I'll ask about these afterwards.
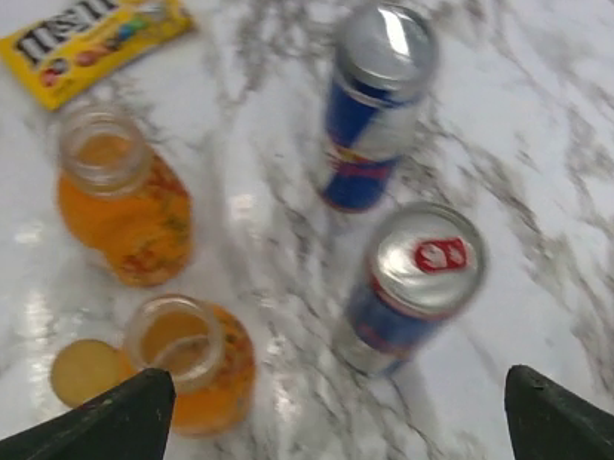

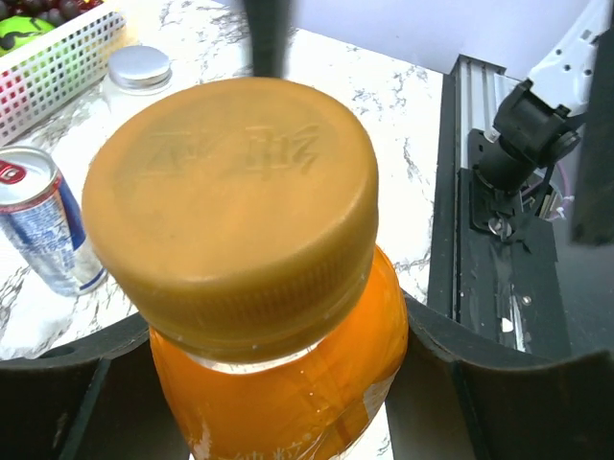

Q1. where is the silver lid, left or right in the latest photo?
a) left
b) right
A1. a) left

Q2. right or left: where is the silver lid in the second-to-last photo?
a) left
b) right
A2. b) right

